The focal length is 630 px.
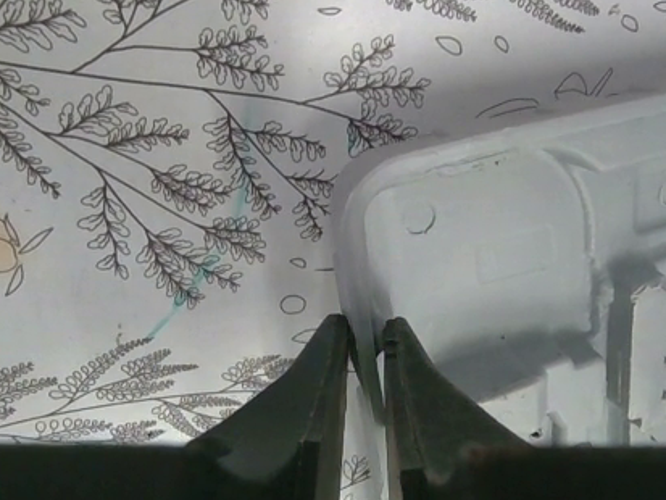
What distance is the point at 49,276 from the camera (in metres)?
0.15

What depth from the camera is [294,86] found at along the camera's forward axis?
0.464ft

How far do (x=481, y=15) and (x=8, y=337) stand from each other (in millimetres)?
134

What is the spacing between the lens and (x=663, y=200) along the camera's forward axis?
16.2 cm

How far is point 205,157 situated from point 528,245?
0.08m

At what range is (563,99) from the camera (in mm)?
154

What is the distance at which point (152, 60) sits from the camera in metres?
0.13

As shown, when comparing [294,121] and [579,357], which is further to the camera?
[579,357]

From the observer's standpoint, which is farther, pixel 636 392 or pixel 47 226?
pixel 636 392

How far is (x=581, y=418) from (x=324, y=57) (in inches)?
4.71

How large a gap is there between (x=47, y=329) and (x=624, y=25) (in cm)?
15.8

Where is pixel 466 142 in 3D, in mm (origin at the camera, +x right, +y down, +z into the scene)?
(29, -23, 133)

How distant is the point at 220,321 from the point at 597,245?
100 millimetres

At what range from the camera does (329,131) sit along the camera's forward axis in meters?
0.15

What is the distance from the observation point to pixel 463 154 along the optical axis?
133mm

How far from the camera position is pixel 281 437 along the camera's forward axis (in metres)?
0.08

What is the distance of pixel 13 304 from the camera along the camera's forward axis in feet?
0.49

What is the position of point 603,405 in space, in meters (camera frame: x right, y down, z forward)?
(0.077, 0.044, 0.173)

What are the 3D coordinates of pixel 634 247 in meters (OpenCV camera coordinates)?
(0.082, -0.001, 0.164)

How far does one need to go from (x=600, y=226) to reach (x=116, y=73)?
12.2 centimetres
